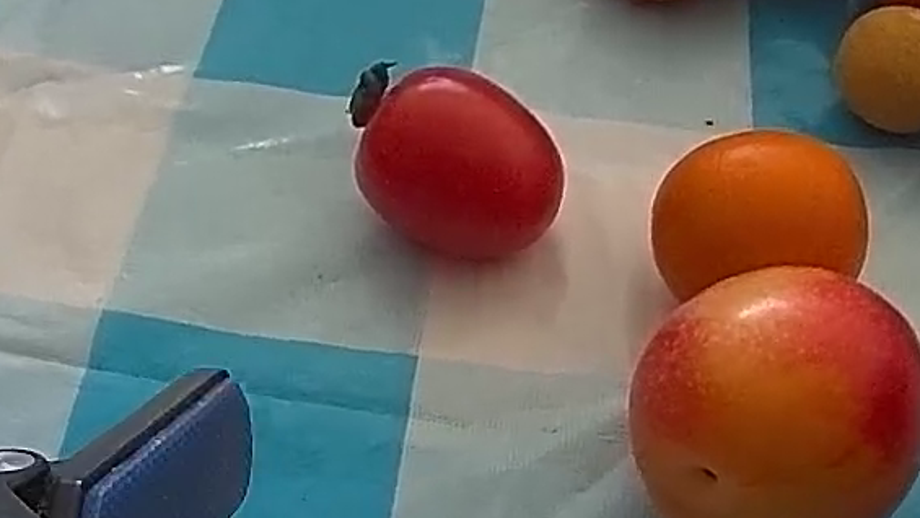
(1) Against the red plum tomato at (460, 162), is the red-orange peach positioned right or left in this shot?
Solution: right
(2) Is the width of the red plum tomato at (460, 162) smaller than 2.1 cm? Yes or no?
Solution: no
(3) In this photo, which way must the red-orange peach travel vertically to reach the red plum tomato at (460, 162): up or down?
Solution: up
